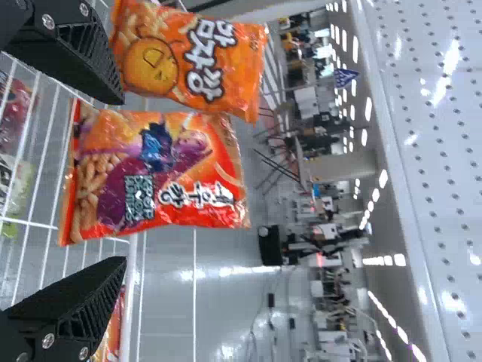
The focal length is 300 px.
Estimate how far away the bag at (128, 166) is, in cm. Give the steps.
Actual span ≈ 21.1 cm
Edge pixels: (67, 173), (239, 155)
Span in pixels = √((239 − 67)² + (173 − 155)²) = 173 px
Depth = focal length × actual span / span in pixels = 300 × 21.1 / 173 = 36.6 cm
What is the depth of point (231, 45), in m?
0.420
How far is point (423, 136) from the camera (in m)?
0.336
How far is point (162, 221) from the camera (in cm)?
34.0
